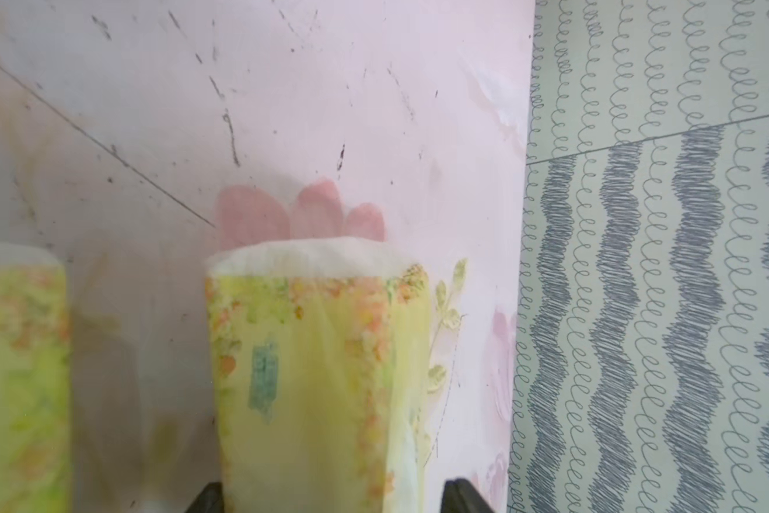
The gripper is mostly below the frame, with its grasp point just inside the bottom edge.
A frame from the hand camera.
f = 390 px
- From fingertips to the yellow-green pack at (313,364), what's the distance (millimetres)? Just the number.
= 37
